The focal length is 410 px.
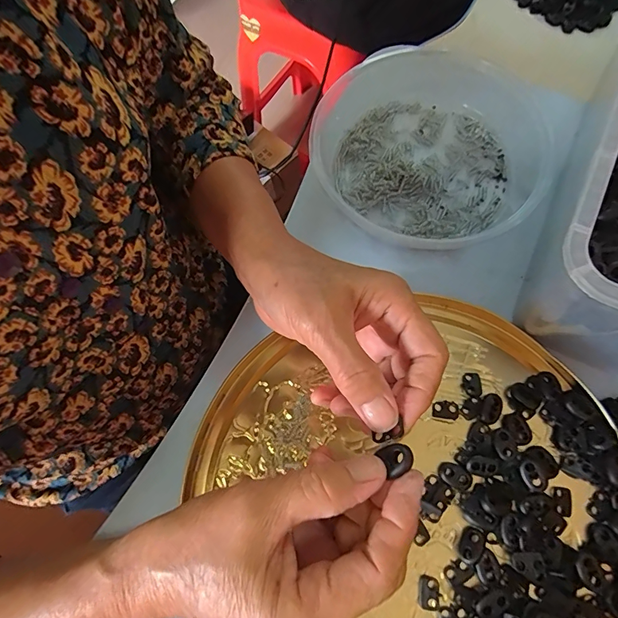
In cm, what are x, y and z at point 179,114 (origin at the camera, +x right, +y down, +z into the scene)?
(-10.0, -14.9, 31.2)

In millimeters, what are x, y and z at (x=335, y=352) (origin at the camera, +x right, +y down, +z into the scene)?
(13, 22, 203)

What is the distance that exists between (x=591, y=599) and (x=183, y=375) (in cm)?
34.1

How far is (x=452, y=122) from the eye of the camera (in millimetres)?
378

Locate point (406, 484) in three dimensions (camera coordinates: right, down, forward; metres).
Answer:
(0.045, 0.080, 0.187)

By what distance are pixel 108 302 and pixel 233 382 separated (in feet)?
0.357

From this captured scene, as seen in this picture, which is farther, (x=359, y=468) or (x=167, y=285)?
(x=167, y=285)

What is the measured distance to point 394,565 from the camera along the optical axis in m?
0.169

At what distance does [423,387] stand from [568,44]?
54.0 cm

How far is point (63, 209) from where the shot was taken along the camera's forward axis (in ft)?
0.692

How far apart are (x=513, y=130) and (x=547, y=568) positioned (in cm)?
33.4

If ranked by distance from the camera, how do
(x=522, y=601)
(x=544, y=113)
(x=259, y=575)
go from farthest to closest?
(x=544, y=113) → (x=522, y=601) → (x=259, y=575)

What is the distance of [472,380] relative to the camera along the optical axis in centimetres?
30.3

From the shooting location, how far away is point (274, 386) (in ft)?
1.029

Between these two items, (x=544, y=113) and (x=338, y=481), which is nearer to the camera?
(x=338, y=481)

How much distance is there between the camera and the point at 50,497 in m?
0.384

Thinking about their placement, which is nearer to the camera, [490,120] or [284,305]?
[284,305]

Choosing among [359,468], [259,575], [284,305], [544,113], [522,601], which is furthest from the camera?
[544,113]

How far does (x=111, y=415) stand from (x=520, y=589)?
0.323 m

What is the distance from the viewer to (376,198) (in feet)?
1.159

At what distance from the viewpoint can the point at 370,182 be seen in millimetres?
359

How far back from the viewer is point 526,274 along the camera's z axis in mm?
330

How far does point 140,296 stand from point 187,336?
9.2 cm
